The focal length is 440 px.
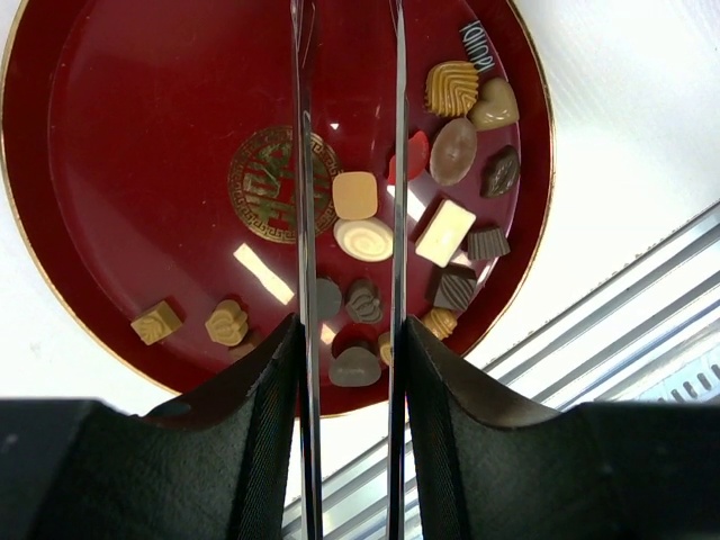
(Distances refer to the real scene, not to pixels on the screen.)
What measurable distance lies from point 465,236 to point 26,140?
0.836 ft

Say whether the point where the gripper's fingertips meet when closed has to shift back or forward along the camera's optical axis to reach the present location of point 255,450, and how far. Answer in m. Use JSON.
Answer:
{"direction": "back", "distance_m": 0.074}

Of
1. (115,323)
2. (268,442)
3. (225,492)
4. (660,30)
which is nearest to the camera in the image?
(225,492)

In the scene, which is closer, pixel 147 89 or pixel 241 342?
pixel 147 89

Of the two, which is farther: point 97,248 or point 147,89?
point 97,248

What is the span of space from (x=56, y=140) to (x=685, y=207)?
38.5 centimetres

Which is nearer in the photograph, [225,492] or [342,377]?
[225,492]

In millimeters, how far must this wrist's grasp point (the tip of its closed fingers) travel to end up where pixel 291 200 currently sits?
139

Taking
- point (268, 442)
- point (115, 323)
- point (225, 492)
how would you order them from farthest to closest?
1. point (115, 323)
2. point (268, 442)
3. point (225, 492)

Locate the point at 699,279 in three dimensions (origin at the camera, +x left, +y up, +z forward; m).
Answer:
(-0.227, -0.005, 0.293)

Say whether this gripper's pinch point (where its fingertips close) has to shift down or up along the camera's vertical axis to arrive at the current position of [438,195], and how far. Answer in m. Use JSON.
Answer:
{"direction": "up", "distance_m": 0.065}

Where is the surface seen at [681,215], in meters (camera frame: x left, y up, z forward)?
(-0.204, 0.036, 0.278)

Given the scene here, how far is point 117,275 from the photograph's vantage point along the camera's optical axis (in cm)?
28.3

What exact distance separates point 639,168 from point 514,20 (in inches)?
4.86

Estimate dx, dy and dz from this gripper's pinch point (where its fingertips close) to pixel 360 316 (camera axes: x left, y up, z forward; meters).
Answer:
(-0.003, -0.010, 0.129)

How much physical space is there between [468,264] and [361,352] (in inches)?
3.46

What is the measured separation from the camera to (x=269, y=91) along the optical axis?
247 millimetres

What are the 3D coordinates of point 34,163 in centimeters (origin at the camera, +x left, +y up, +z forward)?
(18.6, 6.2, 24.9)

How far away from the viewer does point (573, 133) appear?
26.0 cm

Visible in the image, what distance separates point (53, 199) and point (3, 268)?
0.213 feet

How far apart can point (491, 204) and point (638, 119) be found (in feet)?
0.323

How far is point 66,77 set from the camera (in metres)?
0.243

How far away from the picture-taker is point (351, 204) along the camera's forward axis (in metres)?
0.258

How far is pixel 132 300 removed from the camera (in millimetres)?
289

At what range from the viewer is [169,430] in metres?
0.043

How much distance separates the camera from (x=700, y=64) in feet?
0.816

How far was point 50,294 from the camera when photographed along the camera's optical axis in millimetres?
289
